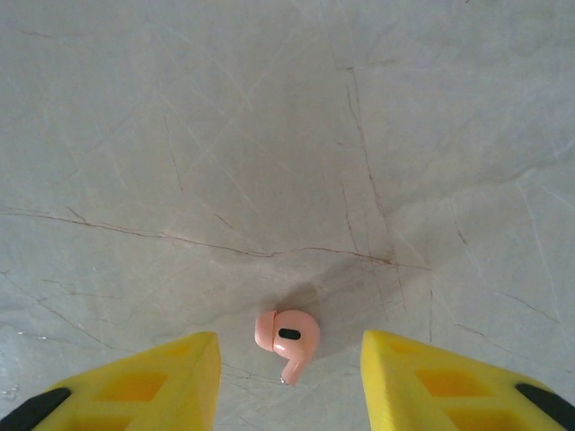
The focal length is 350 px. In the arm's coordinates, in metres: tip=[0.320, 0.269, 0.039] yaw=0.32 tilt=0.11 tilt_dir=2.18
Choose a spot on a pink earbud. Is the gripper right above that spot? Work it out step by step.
Pink earbud: at (288, 332)
Going straight down, the gripper lands at: (290, 294)
Offset right in the image ~ -0.001 m
Offset up in the image ~ -0.011 m
Image right, in the arm's axes = (cos(yaw), sin(yaw)) = (cos(0.32), sin(0.32)) = (0.949, 0.315)
Image up, in the arm's axes = (-sin(yaw), cos(yaw)) = (-0.315, 0.949)
Move = offset right * image right + offset up * image up = -0.001 * (0.949, 0.315) + (-0.011) * (-0.315, 0.949) = (0.003, -0.011) m
Goal = tip + move = (0.320, 0.269) + (0.003, -0.011) = (0.323, 0.258) m
Length of the move = sqrt(0.003**2 + (-0.011)**2) = 0.011 m
Lined up (within 0.02 m)? 0.011 < 0.02, so yes
